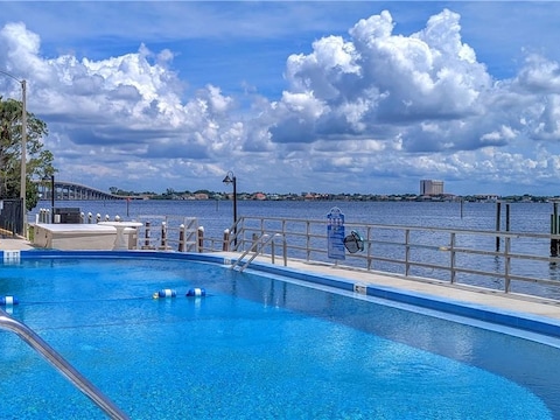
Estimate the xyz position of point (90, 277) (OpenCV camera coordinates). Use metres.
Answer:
(-3.98, 1.41, 15.85)

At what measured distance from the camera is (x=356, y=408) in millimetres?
6734

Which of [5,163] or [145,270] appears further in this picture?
[5,163]

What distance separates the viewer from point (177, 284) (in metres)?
14.7

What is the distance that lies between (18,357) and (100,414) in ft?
7.68

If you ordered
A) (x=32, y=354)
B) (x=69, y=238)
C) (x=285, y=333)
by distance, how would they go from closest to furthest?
(x=32, y=354) < (x=285, y=333) < (x=69, y=238)

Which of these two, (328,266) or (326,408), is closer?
(326,408)

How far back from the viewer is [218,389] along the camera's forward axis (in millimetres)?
7316

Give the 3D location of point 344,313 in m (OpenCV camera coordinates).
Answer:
(0.96, 1.53, 11.26)

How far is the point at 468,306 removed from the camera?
10.4 meters

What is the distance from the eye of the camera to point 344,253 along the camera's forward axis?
582 inches

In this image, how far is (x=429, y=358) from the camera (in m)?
8.44

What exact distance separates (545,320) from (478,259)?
83.3 feet

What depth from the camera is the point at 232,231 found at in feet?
70.5

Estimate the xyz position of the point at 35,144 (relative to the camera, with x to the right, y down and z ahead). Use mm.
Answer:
(-13554, -3655, 41859)

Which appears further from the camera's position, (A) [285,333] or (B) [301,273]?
(B) [301,273]

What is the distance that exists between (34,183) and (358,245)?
33.1 m

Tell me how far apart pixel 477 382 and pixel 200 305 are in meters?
5.76

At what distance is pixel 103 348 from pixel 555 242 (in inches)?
1431

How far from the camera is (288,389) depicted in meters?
7.33

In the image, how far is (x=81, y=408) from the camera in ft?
21.5

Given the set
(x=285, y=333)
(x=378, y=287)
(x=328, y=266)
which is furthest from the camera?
(x=328, y=266)

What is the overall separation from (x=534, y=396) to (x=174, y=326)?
5.14 meters
